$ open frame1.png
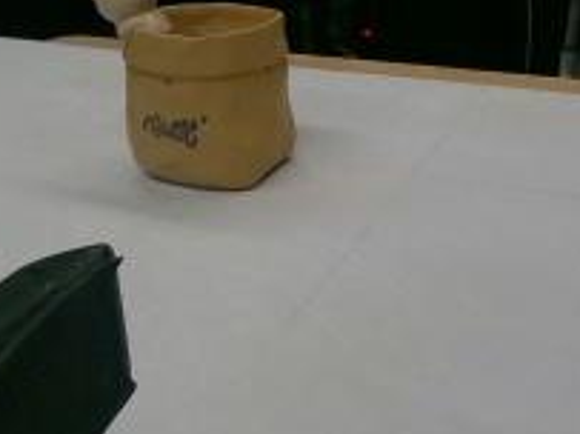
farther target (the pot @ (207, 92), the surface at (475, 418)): The pot @ (207, 92)
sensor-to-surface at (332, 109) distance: 41.1 centimetres
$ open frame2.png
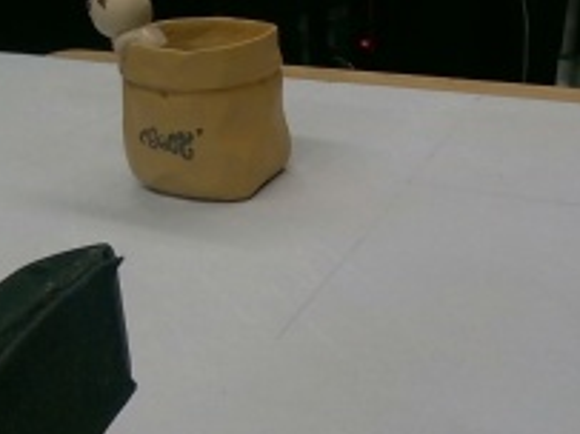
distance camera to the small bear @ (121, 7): 29.7 centimetres
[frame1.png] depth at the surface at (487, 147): 33.9 centimetres
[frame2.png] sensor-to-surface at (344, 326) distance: 22.2 centimetres
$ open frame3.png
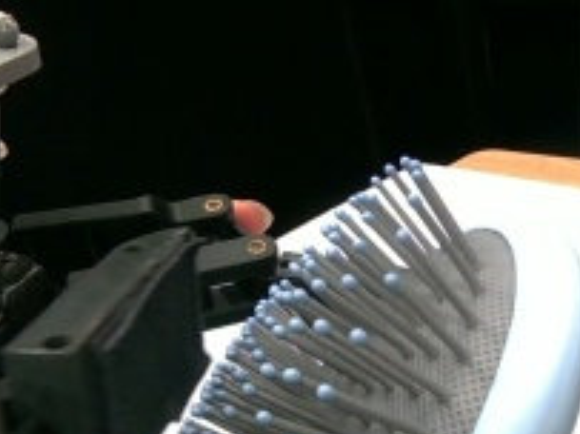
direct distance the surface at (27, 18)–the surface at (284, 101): 51.0 centimetres
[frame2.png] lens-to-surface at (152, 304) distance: 25.0 centimetres
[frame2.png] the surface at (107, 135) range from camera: 42.4 centimetres
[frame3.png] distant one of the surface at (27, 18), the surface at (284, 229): The surface at (284, 229)
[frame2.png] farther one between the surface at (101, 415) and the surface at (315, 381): The surface at (315, 381)
